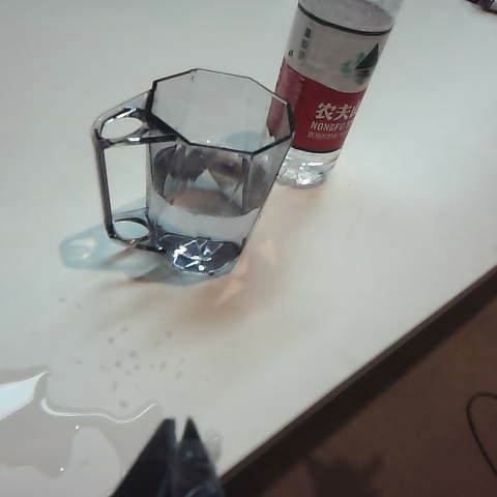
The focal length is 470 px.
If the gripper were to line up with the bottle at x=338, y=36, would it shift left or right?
Right
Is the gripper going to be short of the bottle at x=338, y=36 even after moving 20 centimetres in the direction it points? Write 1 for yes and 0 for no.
1
